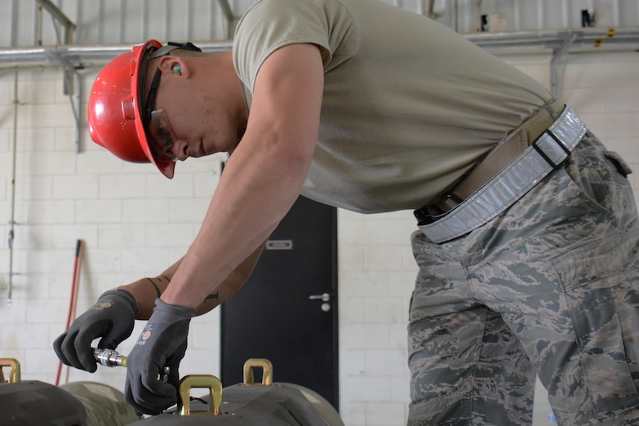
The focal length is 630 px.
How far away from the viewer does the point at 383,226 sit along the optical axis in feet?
15.1

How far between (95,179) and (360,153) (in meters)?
3.77

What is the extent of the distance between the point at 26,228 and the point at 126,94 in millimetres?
3721

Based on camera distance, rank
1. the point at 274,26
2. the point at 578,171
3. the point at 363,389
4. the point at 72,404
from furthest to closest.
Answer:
1. the point at 363,389
2. the point at 72,404
3. the point at 578,171
4. the point at 274,26

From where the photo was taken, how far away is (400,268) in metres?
4.57

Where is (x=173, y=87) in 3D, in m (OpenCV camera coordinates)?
(-0.29, -0.25, 1.25)

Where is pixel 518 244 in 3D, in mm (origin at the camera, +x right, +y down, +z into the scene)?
(379, 61, 1233)

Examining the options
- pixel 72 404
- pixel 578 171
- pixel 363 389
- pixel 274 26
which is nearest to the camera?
pixel 274 26

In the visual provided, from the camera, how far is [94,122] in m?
1.40

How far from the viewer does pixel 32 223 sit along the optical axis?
4590 millimetres

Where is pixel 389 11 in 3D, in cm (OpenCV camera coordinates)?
(13, -38, 123)

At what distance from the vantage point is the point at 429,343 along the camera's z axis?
147cm

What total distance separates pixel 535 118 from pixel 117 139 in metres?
0.88

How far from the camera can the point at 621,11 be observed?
4678mm

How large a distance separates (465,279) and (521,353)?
0.84ft

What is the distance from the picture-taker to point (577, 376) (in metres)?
1.16

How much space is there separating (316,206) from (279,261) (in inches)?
19.4

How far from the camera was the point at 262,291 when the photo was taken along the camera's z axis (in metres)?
4.58

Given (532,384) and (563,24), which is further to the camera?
(563,24)

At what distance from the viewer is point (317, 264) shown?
4.61 metres

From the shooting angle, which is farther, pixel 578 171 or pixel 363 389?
pixel 363 389

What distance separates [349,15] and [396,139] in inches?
10.1

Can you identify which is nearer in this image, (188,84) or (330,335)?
(188,84)
